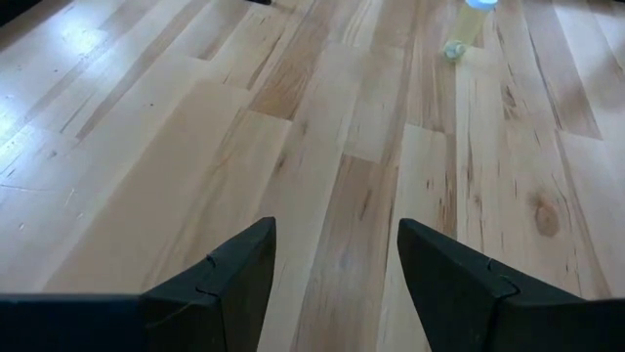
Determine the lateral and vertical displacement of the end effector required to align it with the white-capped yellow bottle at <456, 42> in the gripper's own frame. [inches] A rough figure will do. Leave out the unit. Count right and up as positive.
5, 3
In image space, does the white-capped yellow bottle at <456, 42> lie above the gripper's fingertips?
yes
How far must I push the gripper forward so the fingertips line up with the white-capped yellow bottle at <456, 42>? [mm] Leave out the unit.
239
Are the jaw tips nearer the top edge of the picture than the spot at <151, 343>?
yes
